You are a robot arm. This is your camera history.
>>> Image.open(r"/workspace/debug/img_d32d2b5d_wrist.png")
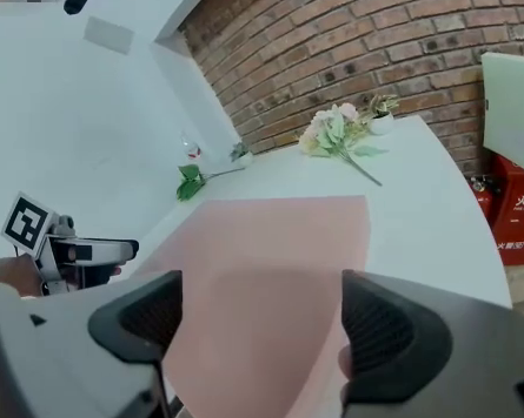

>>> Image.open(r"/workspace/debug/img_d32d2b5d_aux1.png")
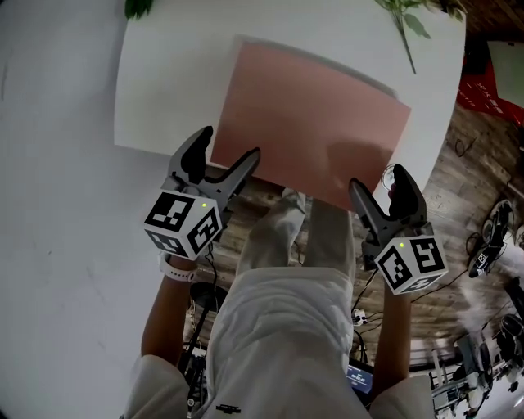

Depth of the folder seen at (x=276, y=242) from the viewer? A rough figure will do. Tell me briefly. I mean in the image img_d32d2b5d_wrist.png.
Approximately 20cm.
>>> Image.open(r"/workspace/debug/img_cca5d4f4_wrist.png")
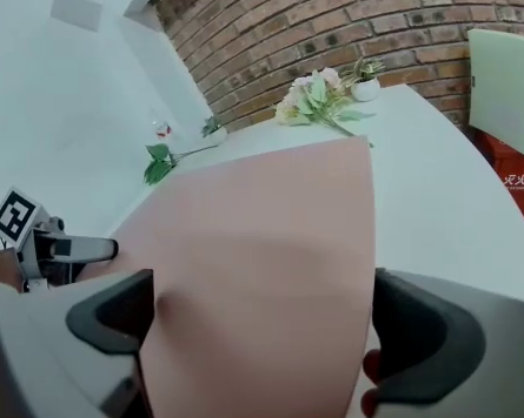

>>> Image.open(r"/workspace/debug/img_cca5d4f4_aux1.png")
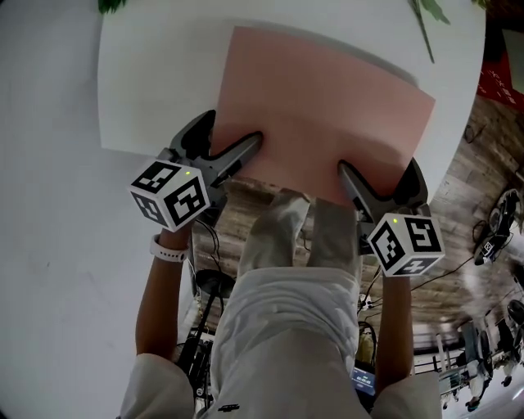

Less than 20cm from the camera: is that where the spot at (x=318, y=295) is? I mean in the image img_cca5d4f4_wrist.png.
yes
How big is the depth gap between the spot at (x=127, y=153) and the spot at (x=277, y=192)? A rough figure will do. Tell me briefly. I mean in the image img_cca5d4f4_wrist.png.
By about 44cm.
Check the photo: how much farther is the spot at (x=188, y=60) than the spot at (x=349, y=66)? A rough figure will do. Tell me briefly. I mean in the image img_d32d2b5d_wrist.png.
Depth difference is 17cm.
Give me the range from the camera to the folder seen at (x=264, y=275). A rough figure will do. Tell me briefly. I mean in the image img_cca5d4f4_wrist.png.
It's about 9cm away.
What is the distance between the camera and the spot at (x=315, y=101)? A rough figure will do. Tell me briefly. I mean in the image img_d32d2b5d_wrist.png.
Roughly 60cm.
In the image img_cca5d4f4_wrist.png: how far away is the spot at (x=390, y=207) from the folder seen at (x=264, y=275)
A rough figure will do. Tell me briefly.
Looks like 14cm.
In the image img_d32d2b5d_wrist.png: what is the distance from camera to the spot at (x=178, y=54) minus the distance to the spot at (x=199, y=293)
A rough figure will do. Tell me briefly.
Just about 41cm.
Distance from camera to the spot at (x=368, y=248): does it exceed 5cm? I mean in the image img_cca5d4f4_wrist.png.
yes
